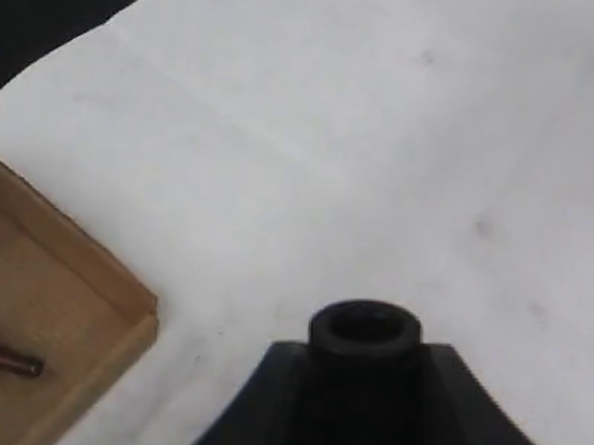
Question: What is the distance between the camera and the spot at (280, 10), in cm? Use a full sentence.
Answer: The range from the camera to the spot at (280, 10) is 51.6 centimetres.

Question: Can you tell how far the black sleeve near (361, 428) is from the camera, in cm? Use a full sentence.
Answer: In camera coordinates, the black sleeve near (361, 428) has a depth of 10.3 centimetres.

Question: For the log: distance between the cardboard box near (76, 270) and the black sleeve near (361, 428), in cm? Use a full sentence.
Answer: The actual distance between the cardboard box near (76, 270) and the black sleeve near (361, 428) is close to 33.3 centimetres.

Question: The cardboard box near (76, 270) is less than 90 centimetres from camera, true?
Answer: yes

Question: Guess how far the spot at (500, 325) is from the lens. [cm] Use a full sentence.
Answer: The camera depth at the spot at (500, 325) is 42.3 centimetres.

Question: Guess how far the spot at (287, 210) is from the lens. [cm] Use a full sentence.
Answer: The spot at (287, 210) sits 44.4 centimetres from the camera.

